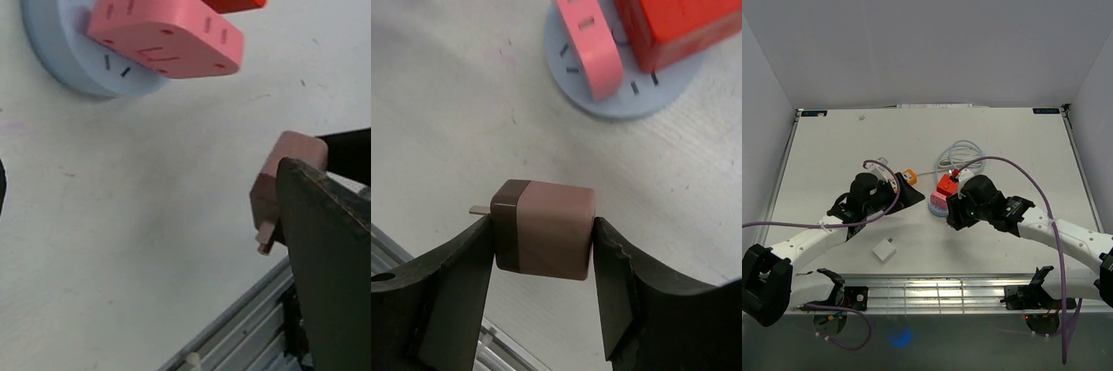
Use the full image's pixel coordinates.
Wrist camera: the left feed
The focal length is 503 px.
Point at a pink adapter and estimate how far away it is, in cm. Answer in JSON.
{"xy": [166, 31], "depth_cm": 20.8}
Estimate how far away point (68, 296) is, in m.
0.277
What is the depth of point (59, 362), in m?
0.276
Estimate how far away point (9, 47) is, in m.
0.241
